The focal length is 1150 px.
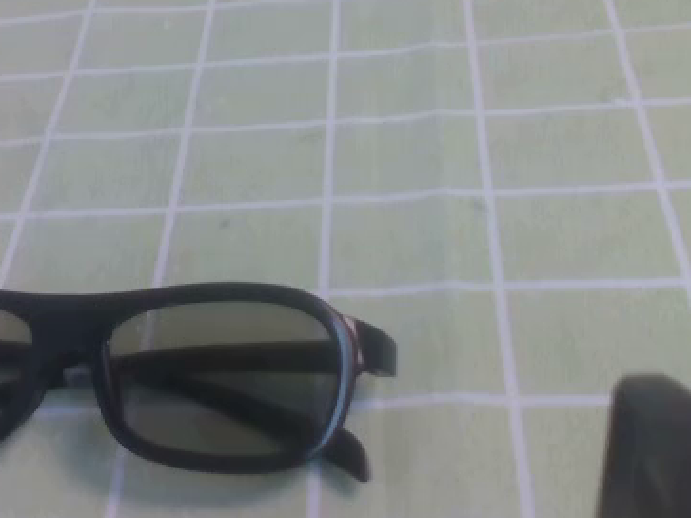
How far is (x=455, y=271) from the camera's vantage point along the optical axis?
13.22 inches

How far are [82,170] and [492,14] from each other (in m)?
0.162

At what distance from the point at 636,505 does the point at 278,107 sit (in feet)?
1.016

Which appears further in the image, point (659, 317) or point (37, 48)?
point (37, 48)

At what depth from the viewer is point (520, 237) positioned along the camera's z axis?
13.54 inches

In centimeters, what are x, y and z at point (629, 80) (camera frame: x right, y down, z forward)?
(9.4, -5.9, 39.5)

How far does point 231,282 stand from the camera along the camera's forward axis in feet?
1.060

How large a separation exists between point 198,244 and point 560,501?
139 millimetres

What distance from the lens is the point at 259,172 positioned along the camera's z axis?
380 millimetres

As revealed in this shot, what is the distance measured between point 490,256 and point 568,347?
0.134 feet

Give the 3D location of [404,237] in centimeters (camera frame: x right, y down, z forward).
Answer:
(1.8, -0.7, 34.9)

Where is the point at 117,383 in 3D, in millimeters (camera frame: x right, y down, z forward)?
(-62, 34, 308)

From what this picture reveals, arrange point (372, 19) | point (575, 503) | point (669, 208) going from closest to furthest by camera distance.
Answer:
point (575, 503) < point (669, 208) < point (372, 19)

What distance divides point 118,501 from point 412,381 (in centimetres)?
8.2

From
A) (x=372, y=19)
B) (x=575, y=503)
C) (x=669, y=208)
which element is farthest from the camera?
(x=372, y=19)

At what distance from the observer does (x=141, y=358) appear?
0.315 m

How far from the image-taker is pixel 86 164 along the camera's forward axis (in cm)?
39.2

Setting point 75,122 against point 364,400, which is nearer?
point 364,400

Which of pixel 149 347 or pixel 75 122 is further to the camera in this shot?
pixel 75 122

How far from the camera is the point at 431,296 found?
1.081 feet

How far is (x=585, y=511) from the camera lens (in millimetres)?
273

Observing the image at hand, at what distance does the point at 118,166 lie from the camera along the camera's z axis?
39.0cm

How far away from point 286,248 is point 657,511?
9.97 inches
